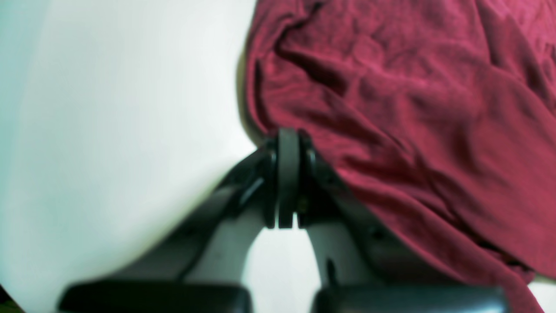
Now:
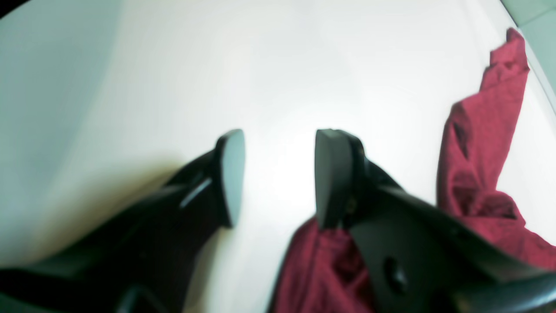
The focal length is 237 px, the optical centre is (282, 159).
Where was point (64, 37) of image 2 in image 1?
out of view
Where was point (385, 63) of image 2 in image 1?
out of view
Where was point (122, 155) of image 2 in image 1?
[93, 16]
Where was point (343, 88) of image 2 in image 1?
out of view
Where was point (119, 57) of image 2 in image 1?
out of view
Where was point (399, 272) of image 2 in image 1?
on the gripper
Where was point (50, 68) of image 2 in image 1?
out of view
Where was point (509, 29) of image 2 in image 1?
out of view
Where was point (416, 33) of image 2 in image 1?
out of view
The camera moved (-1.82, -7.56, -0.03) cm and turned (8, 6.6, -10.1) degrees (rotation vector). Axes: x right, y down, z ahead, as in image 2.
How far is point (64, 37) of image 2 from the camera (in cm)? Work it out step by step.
Match in image 1: out of view, so can't triangulate
Depth ≈ 12.7 cm
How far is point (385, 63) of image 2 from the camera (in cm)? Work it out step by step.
Match in image 1: out of view, so can't triangulate
Depth ≈ 23.5 cm
